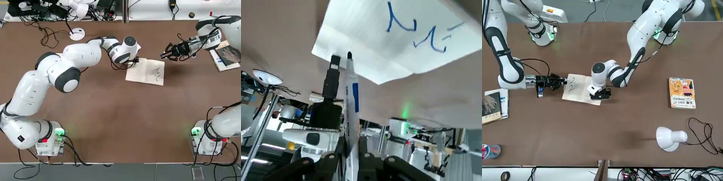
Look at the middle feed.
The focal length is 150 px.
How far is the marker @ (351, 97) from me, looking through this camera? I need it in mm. The camera sees the marker @ (351, 97) at a depth of 129 mm.
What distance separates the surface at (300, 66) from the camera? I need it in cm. Relative to the camera, the surface at (300, 66) sits at a depth of 50.7 cm.
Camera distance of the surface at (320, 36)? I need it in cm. In this image, the depth of the surface at (320, 36) is roughly 28.1 cm.
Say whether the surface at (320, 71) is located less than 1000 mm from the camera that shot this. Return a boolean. True
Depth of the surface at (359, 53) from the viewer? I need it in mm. Measured from the camera, the surface at (359, 53) is 303 mm away.
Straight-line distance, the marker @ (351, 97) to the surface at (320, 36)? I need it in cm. The real-world distance between the marker @ (351, 97) and the surface at (320, 36) is approximately 20.2 cm.
